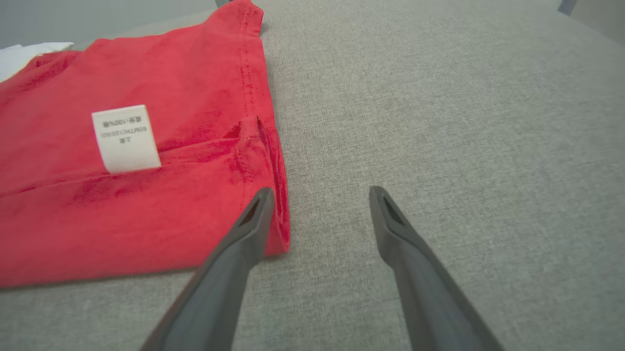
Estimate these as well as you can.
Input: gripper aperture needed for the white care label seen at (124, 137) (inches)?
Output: About 1 inch.
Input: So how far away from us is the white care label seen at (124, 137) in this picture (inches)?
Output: About 5 inches.
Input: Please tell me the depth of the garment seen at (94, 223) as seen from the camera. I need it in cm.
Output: About 12 centimetres.
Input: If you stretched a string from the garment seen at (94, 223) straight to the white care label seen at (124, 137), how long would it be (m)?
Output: About 0.04 metres.
